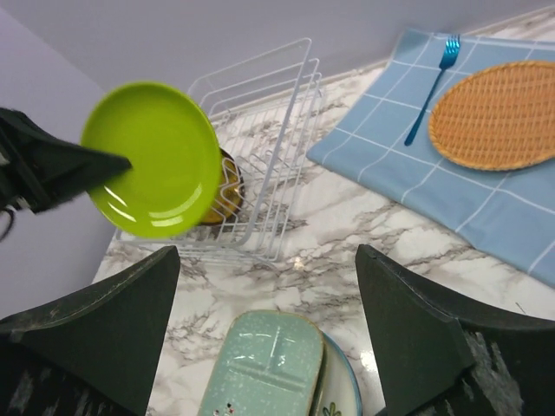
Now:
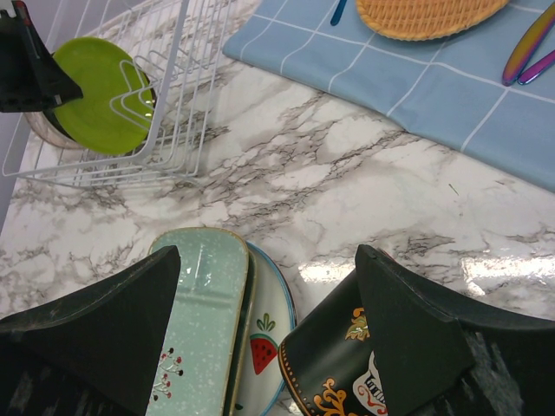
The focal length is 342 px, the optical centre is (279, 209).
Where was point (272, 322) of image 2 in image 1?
[338, 412]
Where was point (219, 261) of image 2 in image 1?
[293, 345]
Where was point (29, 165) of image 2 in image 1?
hidden
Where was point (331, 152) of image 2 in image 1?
[401, 256]
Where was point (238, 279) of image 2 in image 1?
[311, 365]
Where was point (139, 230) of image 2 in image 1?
[215, 302]
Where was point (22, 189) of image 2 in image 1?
[115, 248]
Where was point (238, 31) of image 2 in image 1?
[321, 140]
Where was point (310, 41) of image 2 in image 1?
[386, 156]
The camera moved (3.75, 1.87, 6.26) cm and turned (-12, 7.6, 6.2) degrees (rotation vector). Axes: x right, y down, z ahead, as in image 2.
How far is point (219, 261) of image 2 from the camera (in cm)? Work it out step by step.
Same point in image 1: (293, 345)
Lens distortion: small
Without the rotation = (293, 345) rotated by (12, -7.6, -6.2) degrees = (258, 268)
Disparity in x = 258 - 219 = 39 px
Pixels from centre = 258 - 279 = -21 px
Depth = (focal length * move right - pixels from centre * move ahead) / disparity = (342 * 3.75 - (-21) * 6.26) / 39 = (1282.5 - (-131.46)) / 39 = 1413.96 / 39 = 36.3 cm
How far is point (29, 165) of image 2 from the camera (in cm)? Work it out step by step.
Same point in image 1: hidden, so can't triangulate
Estimated depth ≈ 70.1 cm
